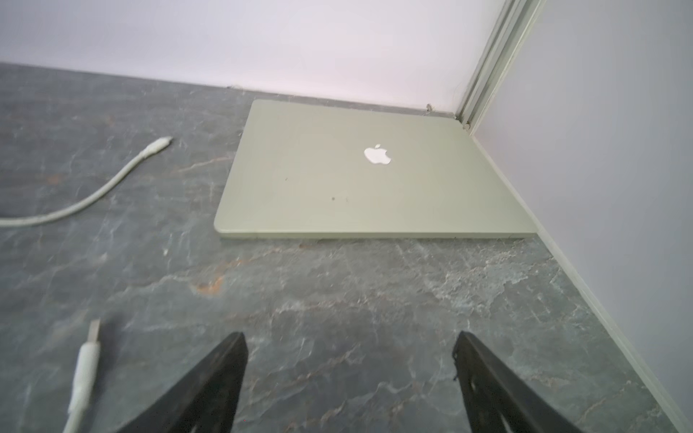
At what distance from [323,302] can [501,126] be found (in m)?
0.396

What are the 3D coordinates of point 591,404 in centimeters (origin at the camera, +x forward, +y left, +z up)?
(15.4, -15.6, -11.4)

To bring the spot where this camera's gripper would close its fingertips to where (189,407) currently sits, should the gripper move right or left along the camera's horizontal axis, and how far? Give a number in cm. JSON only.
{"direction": "left", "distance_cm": 4.3}

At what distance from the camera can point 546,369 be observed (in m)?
0.165

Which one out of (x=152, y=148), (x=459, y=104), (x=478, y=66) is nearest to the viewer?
(x=152, y=148)

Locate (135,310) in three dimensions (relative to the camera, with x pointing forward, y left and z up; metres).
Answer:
(0.155, 0.135, -0.058)

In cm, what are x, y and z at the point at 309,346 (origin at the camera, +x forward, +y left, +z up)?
(15.5, 2.3, -7.9)

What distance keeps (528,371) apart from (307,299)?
0.511 ft

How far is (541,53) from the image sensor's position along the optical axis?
0.335m

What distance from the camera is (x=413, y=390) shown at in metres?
0.146

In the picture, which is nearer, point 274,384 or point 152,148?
point 274,384

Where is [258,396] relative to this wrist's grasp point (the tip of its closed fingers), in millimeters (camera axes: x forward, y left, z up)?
(40, 49, -45)

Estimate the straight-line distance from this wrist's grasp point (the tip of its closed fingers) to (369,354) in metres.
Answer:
0.071

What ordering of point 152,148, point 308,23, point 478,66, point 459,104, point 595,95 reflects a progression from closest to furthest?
point 152,148
point 595,95
point 308,23
point 478,66
point 459,104

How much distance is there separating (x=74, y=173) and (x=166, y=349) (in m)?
0.197

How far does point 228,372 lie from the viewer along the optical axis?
8.7cm

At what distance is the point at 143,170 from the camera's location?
237 millimetres

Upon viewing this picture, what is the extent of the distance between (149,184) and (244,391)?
19.5cm

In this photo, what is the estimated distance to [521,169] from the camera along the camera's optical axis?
36.0 cm

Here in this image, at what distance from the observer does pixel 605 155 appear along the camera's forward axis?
0.872 ft

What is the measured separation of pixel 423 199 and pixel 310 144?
139 millimetres

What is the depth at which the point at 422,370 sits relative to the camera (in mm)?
154

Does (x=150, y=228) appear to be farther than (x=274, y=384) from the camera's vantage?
Yes

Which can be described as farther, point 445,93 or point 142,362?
point 445,93

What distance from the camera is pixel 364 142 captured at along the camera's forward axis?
0.988ft

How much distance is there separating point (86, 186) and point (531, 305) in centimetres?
38.9

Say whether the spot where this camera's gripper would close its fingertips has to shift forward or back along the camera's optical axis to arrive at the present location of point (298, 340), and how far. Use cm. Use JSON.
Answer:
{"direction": "forward", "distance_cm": 6.1}
